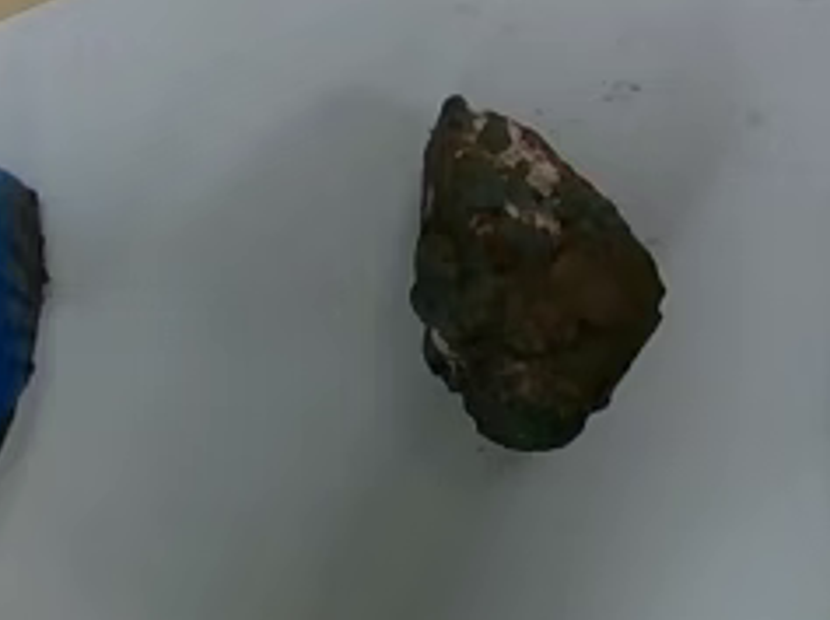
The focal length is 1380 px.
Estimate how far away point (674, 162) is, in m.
0.116
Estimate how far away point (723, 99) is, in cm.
11.4
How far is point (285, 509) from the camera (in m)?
0.127
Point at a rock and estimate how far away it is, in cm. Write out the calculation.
Pixel: (537, 285)
Opposite edges: (421, 192), (614, 385)
Size in the image = √((614 - 421)² + (385 - 192)²) = 273 px
Real size ≈ 2.0 cm
Distance = focal length × real size / size in the image = 1380 × 2.0 / 273 = 10.1 cm
